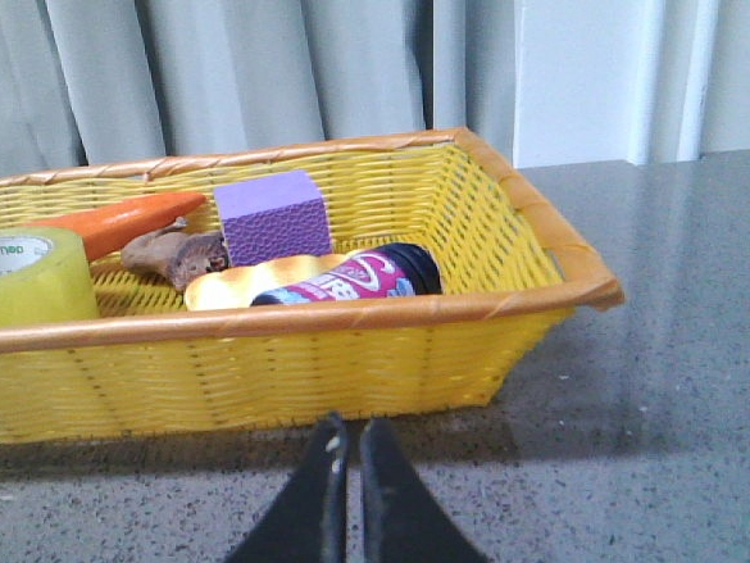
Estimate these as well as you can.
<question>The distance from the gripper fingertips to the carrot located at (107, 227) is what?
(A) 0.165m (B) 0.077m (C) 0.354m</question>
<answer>C</answer>
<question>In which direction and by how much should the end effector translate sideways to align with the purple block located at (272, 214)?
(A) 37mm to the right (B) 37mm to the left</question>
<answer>B</answer>
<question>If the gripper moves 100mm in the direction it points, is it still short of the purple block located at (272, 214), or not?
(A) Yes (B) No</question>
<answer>A</answer>
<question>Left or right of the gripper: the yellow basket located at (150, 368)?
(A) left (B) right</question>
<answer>A</answer>
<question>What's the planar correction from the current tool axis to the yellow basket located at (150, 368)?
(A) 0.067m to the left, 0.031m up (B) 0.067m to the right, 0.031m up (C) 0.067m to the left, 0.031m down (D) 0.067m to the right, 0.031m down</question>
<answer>C</answer>
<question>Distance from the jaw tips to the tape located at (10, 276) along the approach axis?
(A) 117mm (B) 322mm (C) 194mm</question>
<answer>C</answer>
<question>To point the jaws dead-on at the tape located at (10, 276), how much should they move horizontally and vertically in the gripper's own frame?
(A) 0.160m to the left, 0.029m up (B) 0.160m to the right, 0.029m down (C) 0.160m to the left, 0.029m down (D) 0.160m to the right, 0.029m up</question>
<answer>C</answer>
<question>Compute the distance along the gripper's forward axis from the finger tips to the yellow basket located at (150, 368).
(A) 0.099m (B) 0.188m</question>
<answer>A</answer>
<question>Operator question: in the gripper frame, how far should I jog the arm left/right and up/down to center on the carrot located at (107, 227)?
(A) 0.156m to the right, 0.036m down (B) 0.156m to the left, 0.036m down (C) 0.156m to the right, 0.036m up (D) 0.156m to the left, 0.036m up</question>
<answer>B</answer>
